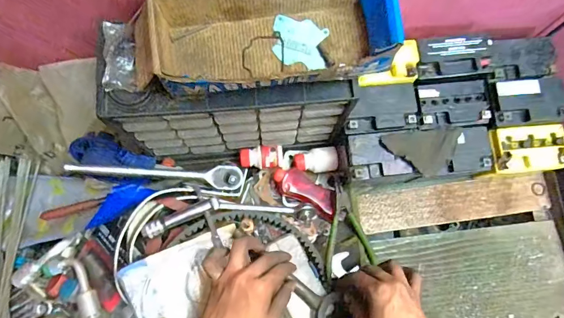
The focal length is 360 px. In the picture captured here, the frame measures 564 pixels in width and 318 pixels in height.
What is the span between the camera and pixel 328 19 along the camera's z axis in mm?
435

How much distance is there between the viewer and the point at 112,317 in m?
0.536

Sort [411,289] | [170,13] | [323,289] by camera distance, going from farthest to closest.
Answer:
1. [323,289]
2. [411,289]
3. [170,13]

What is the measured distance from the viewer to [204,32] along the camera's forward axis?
0.432 m

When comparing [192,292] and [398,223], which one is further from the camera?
[398,223]

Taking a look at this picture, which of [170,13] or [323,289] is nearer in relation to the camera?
[170,13]

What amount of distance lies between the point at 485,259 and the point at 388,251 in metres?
0.161

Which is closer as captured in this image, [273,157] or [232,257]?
[232,257]

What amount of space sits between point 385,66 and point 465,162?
9.63 inches

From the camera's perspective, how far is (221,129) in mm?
495

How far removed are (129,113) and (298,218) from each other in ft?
0.937

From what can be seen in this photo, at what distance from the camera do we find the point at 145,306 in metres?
0.463

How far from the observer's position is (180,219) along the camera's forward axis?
501 millimetres

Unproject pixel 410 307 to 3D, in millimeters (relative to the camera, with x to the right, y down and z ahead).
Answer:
(153, 177, 425)

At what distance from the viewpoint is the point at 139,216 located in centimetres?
49.9

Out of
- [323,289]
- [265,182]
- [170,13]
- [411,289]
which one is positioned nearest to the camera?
[170,13]

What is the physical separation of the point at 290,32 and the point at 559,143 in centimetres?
45.6

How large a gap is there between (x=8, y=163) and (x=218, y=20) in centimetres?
40.7

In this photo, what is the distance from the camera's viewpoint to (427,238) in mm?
595

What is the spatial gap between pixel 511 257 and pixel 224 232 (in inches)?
18.61

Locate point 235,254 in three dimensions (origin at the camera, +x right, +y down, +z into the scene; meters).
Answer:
(-0.056, 0.117, 0.440)

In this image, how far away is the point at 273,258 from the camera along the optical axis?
45.4 cm

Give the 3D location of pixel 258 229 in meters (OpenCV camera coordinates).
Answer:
(-0.036, 0.108, 0.553)
